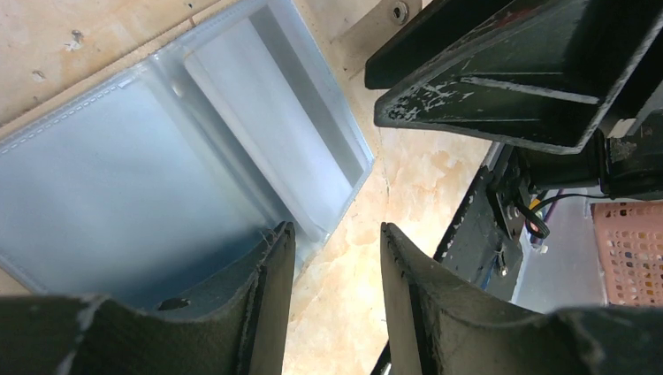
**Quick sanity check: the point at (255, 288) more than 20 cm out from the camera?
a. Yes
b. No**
b

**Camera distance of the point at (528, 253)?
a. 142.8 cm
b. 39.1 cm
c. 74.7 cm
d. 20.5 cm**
b

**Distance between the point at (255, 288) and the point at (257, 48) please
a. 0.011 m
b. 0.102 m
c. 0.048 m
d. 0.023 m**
b

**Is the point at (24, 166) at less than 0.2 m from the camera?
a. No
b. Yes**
b

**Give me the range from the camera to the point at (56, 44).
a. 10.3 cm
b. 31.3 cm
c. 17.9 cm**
a

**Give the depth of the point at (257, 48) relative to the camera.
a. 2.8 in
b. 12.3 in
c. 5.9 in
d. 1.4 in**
c

